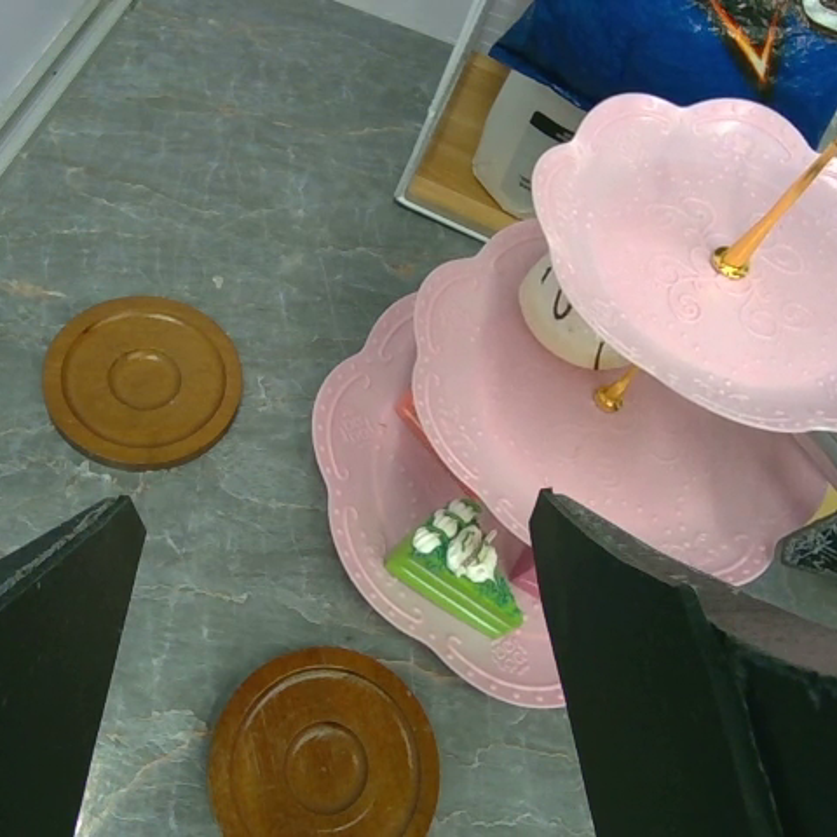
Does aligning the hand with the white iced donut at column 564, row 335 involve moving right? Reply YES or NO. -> YES
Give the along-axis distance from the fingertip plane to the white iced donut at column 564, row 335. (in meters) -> The white iced donut at column 564, row 335 is 0.179 m ahead.
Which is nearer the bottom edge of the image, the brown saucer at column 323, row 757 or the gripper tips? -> The brown saucer at column 323, row 757 is nearer the bottom of the image than the gripper tips.
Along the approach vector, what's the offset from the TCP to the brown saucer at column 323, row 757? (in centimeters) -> Looks like 2.2 cm.
